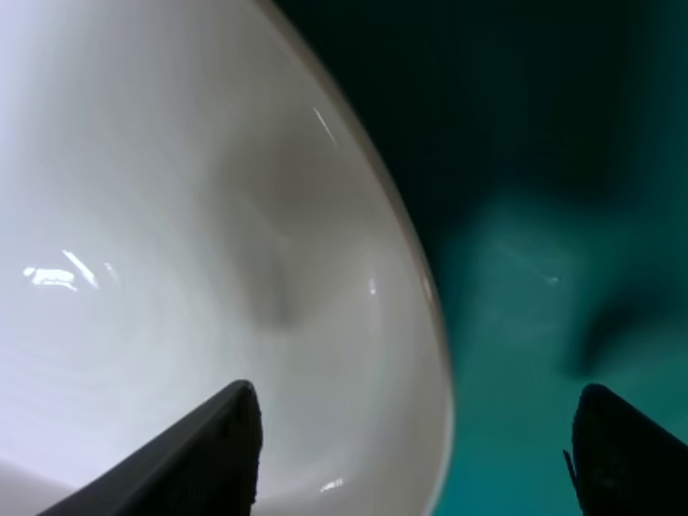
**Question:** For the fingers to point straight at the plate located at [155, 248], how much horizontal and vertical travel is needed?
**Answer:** I'd say 2.1 in to the left and 0.7 in up.

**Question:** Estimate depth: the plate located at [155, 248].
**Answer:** Depth: 4.4 in.

